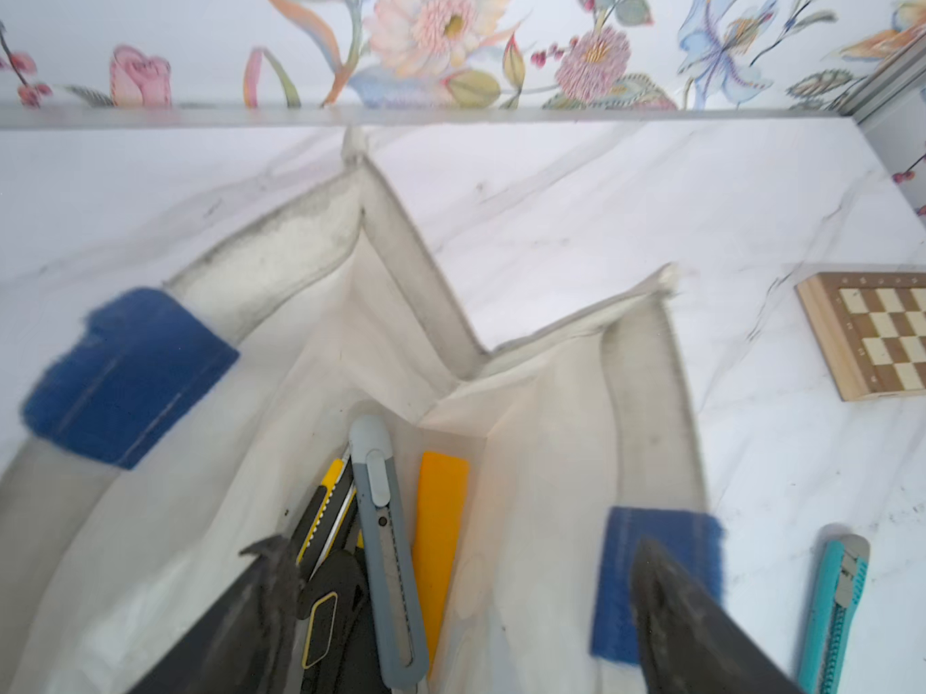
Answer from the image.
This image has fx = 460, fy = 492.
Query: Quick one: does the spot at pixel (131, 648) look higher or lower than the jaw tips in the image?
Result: lower
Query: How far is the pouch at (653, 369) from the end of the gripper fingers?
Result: about 86 mm
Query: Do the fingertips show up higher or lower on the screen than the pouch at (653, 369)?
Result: lower
